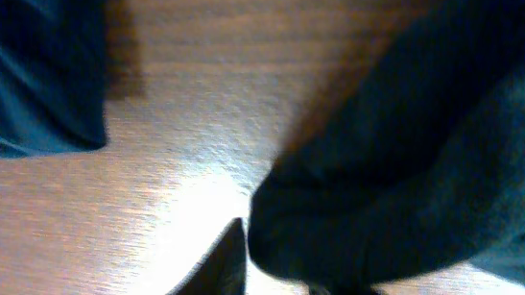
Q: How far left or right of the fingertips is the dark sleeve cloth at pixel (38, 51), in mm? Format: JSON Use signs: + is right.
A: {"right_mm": -63}
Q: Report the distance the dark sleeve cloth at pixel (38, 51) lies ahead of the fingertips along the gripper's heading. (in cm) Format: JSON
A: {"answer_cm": 1.1}
